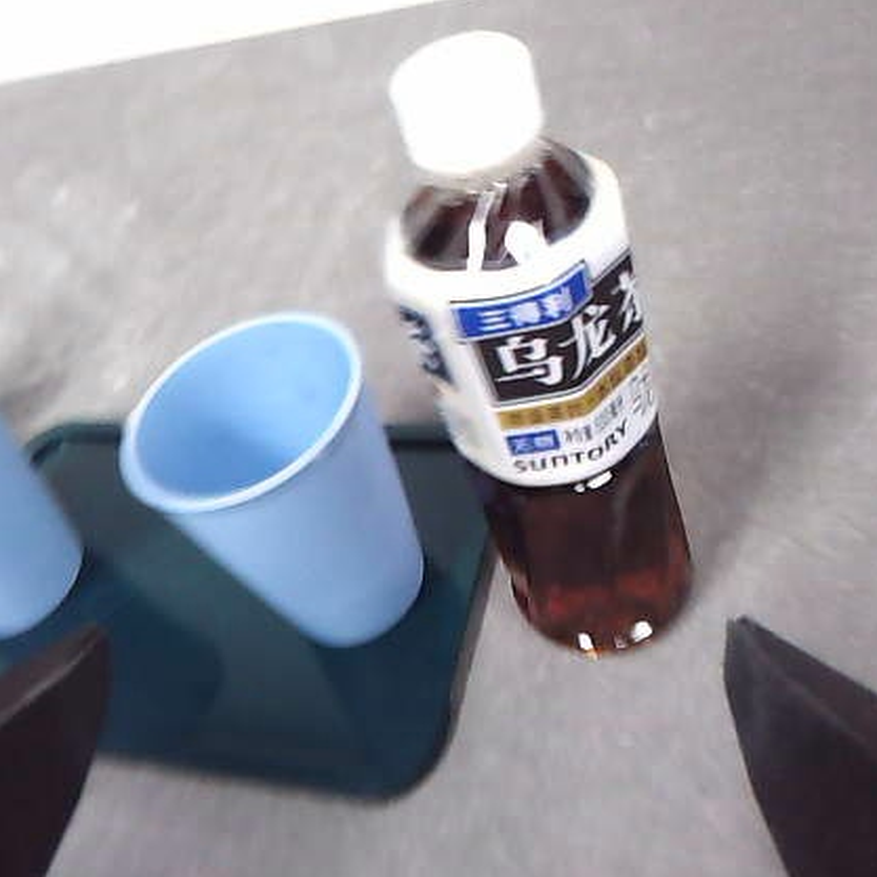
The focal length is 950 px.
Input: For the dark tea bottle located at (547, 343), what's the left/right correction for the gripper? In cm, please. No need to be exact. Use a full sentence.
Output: Seen from the wrist camera, the dark tea bottle located at (547, 343) is offset from the fingertips by 3 cm right.
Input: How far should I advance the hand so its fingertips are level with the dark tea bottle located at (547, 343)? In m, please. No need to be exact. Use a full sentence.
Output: The gripper's remaining advance to be level with the dark tea bottle located at (547, 343) is 0.12 m.
